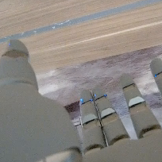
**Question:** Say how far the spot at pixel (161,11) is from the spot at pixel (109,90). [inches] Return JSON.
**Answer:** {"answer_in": 10.2}

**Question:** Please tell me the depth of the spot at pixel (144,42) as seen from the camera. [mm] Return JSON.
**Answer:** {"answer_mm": 516}

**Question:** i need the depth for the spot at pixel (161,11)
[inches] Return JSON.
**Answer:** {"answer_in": 14.2}

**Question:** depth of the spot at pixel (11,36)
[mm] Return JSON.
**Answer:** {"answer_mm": 359}

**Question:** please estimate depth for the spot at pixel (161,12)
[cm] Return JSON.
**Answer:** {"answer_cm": 36.3}

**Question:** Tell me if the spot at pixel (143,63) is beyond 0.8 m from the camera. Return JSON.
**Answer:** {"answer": false}

